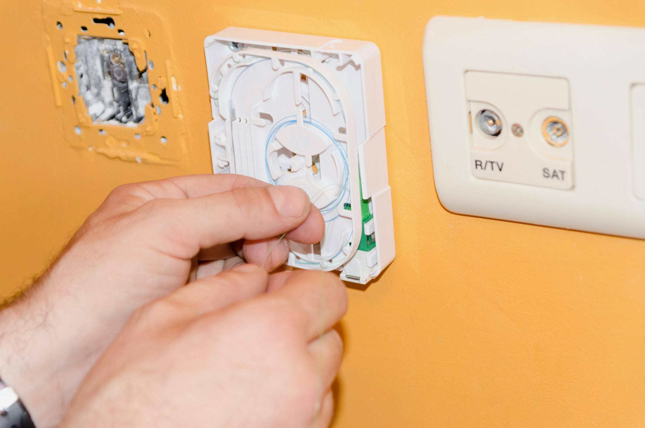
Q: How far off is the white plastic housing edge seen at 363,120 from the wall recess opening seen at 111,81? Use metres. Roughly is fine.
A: roughly 0.16 meters
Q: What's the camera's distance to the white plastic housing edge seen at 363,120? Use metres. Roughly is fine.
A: Around 0.44 meters.
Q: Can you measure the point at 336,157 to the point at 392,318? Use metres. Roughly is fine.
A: 0.10 meters or so.
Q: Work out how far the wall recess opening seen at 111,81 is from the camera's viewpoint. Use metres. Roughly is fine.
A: Its depth is about 0.52 meters.
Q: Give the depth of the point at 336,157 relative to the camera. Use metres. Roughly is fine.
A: Maybe 0.44 meters.
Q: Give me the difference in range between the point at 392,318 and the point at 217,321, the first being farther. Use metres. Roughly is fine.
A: 0.10 meters more distance.
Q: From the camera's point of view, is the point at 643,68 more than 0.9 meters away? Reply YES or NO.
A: NO.
